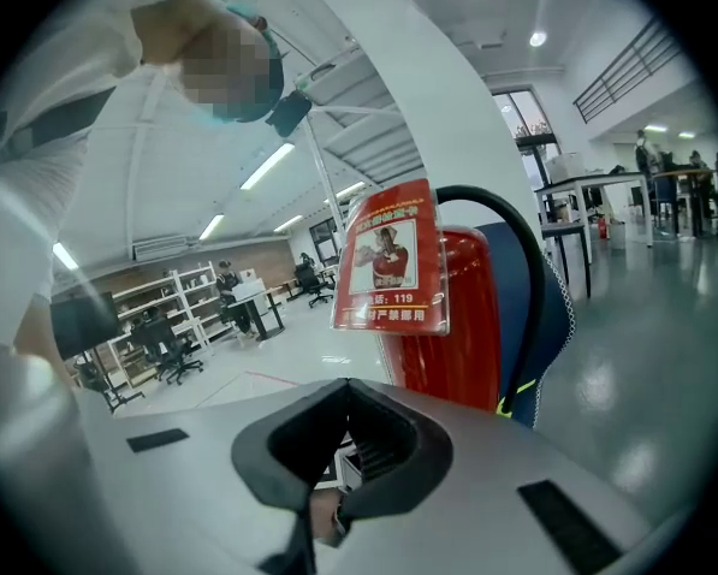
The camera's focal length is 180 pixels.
Operator: Point [462, 141] — depth in feet?
Robot: Its depth is about 1.2 feet.
Operator: Which of these two is further from the camera: point [369, 167], point [354, 309]?
Robot: Point [369, 167], by depth.
Operator: Estimate the real-world distance between point [462, 141] and point [361, 212]. [feet]
Robot: Straight line: 1.5 feet.
